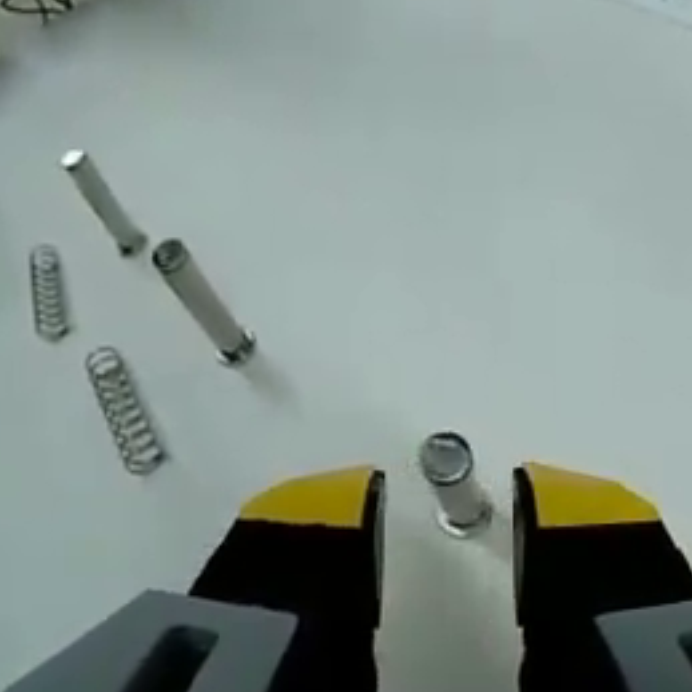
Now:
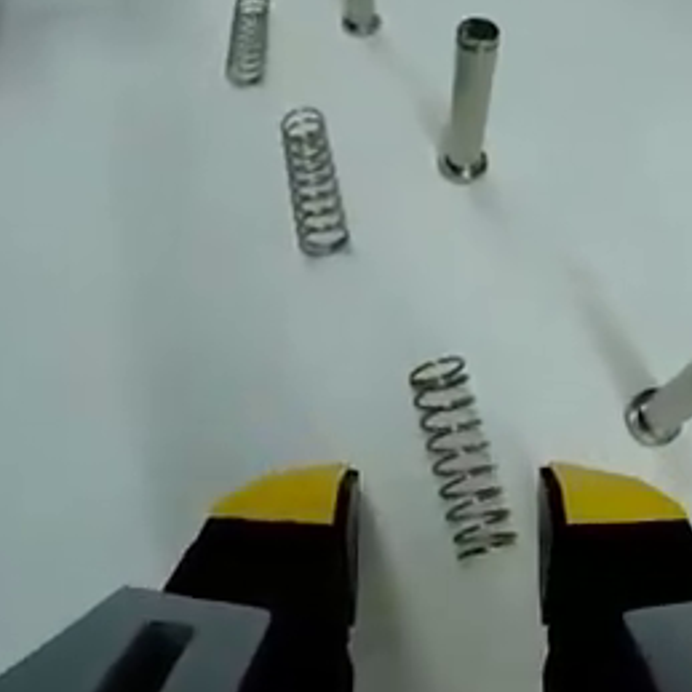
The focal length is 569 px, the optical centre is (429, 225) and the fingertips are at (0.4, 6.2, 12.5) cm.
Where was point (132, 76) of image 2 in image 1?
out of view
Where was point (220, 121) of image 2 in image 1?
[46, 376]
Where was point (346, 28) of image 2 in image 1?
[122, 253]
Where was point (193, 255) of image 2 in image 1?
[61, 499]
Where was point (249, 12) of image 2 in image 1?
[43, 268]
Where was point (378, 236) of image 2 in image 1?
[187, 439]
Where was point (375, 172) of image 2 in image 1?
[173, 381]
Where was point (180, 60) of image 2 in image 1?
[6, 326]
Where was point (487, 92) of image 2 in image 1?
[210, 293]
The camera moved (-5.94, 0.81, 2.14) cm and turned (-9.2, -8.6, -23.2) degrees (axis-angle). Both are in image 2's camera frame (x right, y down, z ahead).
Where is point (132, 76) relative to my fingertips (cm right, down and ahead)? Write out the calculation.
Same point in image 1: out of view, so can't triangulate
Depth by eye ≈ 21.8 cm
Right of the camera ≈ -13.0 cm
Down from the camera ≈ -6.5 cm
Offset = (right, down, depth) − fingertips = (-13.0, -6.5, 21.8) − (0.4, 6.2, 12.5) = (-13.4, -12.7, 9.3) cm
Would the fingertips close on that exact spot? no
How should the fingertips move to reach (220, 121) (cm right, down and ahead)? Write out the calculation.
Same point in image 1: (46, 376)
Lens distortion: too large to triangulate
Depth by eye ≈ 20.2 cm
Right of the camera ≈ -7.9 cm
Down from the camera ≈ -3.9 cm
Offset = (right, down, depth) − fingertips = (-7.9, -3.9, 20.2) − (0.4, 6.2, 12.5) = (-8.3, -10.1, 7.7) cm
Would the fingertips close on that exact spot? no
